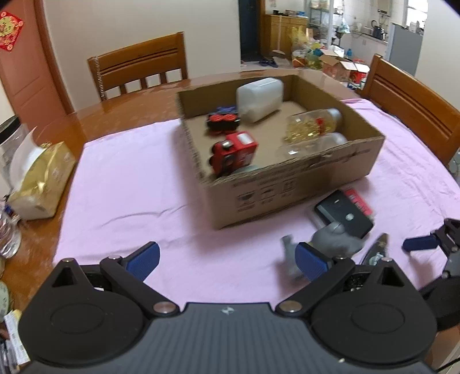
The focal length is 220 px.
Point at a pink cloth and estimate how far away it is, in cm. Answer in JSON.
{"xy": [129, 187], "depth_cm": 28.5}
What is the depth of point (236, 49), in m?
1.767
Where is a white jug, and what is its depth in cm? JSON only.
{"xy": [260, 95], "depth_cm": 32.1}
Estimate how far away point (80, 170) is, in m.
0.320
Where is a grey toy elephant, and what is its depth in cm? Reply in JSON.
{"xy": [333, 238], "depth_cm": 16.6}
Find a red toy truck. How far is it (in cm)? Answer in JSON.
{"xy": [234, 152], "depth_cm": 23.1}
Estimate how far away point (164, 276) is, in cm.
20.2
